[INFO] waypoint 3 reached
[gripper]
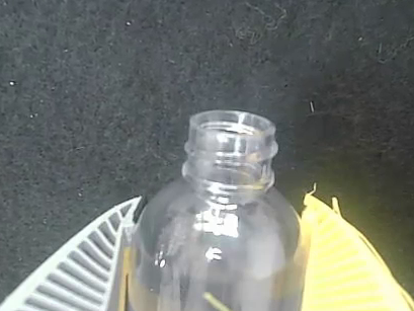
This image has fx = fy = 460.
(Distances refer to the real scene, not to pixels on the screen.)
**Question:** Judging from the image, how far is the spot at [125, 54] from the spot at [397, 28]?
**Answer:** 83mm.

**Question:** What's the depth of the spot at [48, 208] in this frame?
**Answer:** 167mm.

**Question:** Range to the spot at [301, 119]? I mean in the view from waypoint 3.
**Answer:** 146mm.

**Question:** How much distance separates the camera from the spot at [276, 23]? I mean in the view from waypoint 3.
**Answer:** 139mm.

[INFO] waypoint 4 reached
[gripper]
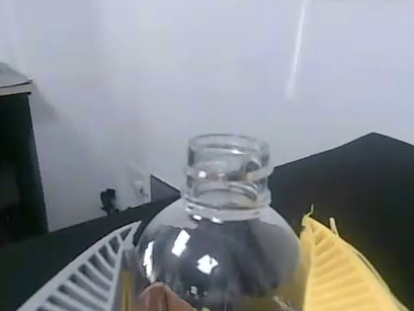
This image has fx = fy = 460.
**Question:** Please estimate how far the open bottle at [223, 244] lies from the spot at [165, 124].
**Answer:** 1269mm.

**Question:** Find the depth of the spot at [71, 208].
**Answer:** 1806mm.

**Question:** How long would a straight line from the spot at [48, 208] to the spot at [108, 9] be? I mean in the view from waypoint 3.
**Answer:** 74mm.

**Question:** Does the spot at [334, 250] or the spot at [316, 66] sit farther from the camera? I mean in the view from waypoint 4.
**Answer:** The spot at [316, 66].

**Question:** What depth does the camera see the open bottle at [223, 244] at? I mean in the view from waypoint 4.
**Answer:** 106mm.

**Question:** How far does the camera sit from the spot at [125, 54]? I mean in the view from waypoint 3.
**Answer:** 147mm.

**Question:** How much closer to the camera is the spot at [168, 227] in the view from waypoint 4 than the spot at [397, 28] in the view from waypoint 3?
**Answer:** 25mm.

